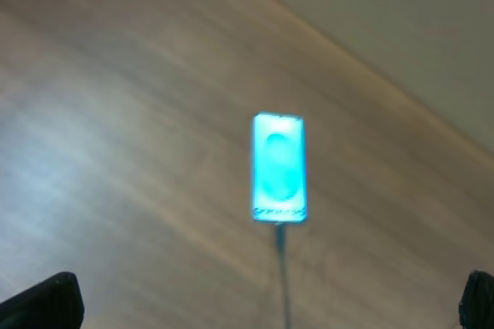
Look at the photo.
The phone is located 0.431m from the end effector's fingertips.
